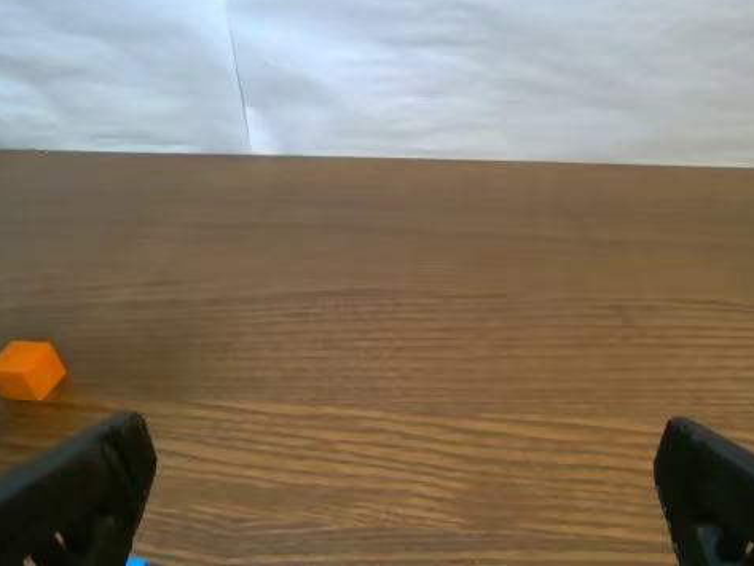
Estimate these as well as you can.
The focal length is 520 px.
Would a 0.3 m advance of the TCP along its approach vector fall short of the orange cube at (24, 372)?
no

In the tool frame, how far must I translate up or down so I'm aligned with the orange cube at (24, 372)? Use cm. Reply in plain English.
The up/down offset of the orange cube at (24, 372) from the tool axis, in the gripper's own frame, is 12.2 cm down.

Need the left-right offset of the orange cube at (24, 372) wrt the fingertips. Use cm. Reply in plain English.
In the left-right direction, the orange cube at (24, 372) is displaced from the claw by 23.3 cm to the left.

